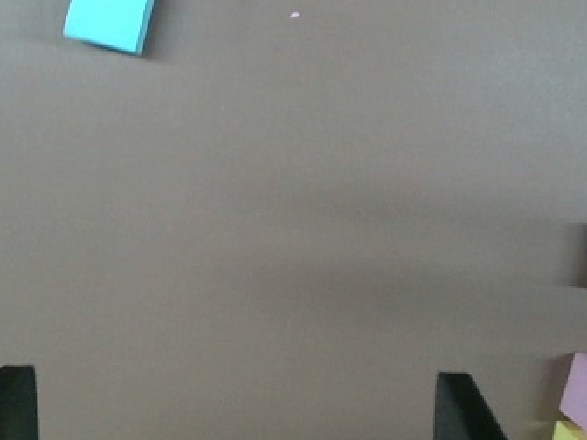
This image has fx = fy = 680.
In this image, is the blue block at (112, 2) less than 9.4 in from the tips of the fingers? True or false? false
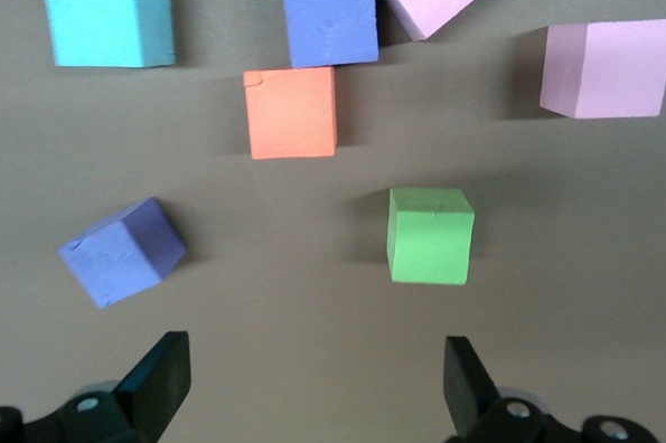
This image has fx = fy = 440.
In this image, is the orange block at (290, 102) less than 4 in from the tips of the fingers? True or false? false
